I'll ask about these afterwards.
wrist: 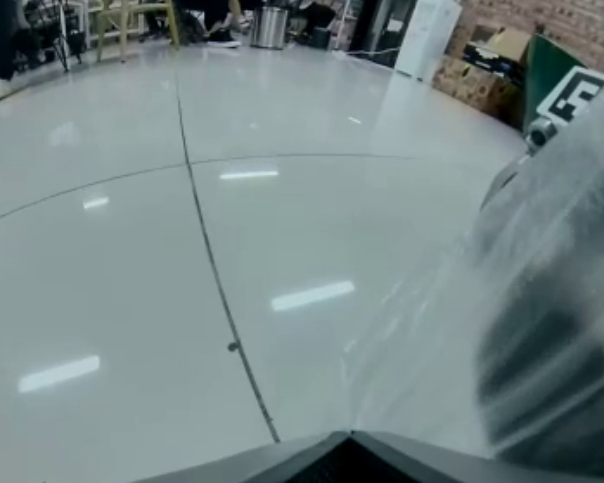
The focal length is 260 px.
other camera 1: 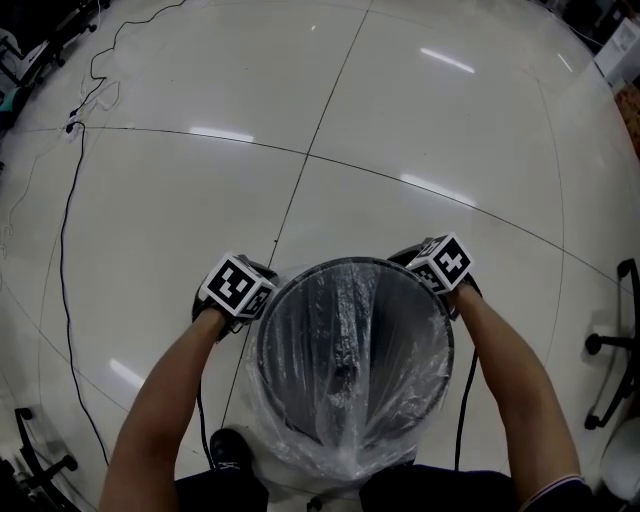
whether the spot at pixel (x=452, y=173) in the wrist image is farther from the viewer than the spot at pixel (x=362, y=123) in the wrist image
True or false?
False.
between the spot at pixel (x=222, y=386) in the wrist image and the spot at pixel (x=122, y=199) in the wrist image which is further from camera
spot at pixel (x=122, y=199) in the wrist image
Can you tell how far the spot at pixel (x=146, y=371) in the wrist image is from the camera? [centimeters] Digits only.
12.1
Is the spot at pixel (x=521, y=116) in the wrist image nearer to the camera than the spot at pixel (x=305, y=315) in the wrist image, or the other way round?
spot at pixel (x=305, y=315) in the wrist image
